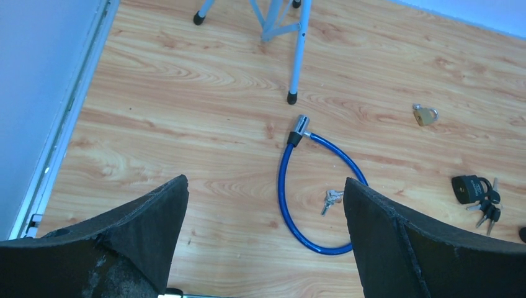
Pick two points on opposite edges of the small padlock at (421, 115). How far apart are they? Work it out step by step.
Real size ≈ 5.5 cm
Endpoints: (413, 113), (436, 120)
Size in pixels = √((436 - 413)² + (120 - 113)²) = 24 px
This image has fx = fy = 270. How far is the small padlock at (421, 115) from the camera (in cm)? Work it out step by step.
Depth = focal length × real size / size in pixels = 270 × 5.5 / 24 = 61.9 cm
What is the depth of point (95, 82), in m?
0.461
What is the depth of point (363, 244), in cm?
11.8
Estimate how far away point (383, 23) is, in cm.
65.8
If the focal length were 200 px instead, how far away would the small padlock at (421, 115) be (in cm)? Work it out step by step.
Depth = focal length × real size / size in pixels = 200 × 5.5 / 24 = 45.8 cm
